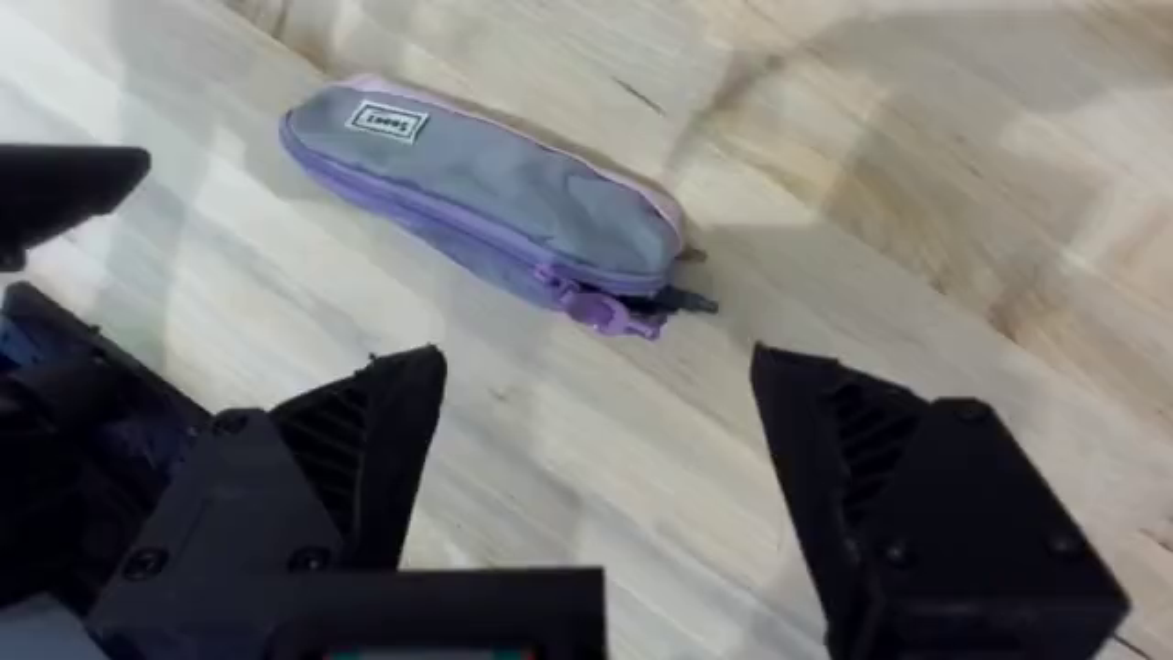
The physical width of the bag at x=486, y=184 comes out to 78 millimeters.
